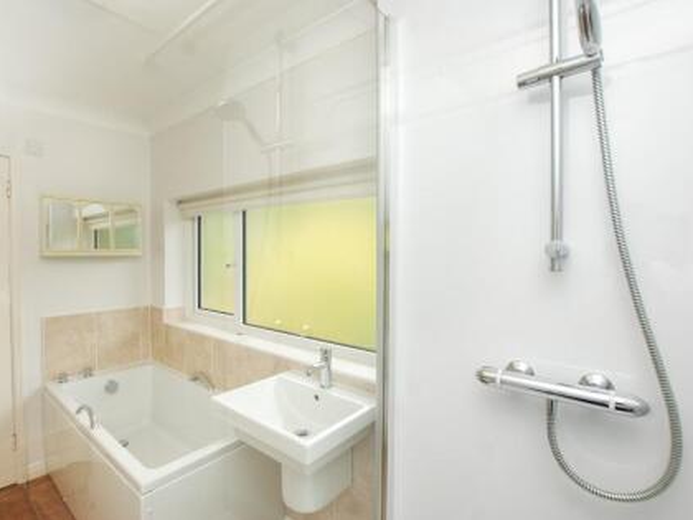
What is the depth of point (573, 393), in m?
0.750
